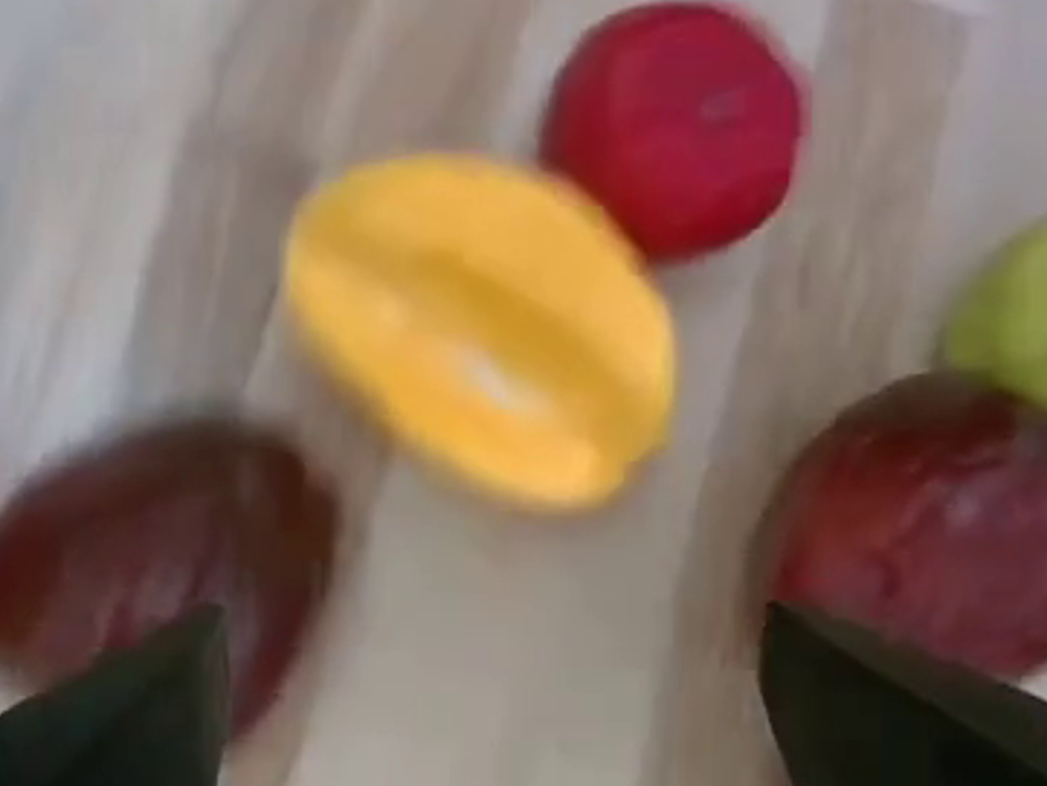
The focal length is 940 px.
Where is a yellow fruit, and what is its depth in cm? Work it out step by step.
Location: (479, 308)
Endpoints: (346, 178), (640, 458)
Span in the image = √((640 − 346)² + (458 − 178)²) = 406 px
Actual span ≈ 9.6 cm
Depth = focal length × actual span / span in the image = 940 × 9.6 / 406 = 22.2 cm
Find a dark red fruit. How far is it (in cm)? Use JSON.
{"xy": [181, 517], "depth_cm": 19.1}
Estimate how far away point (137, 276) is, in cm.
25.6
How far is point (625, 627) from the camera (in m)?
0.26
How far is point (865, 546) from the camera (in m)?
0.22
